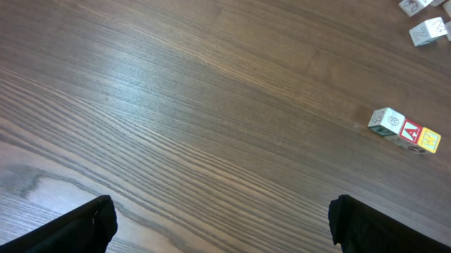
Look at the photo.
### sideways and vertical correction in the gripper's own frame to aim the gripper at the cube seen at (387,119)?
23.4 centimetres to the right, then 6.1 centimetres down

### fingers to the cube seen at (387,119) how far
~33.4 centimetres

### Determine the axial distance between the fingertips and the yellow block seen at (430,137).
~21.9 centimetres

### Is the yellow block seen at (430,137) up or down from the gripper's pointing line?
down

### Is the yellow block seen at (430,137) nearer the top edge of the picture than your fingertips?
yes

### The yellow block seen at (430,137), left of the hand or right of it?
right

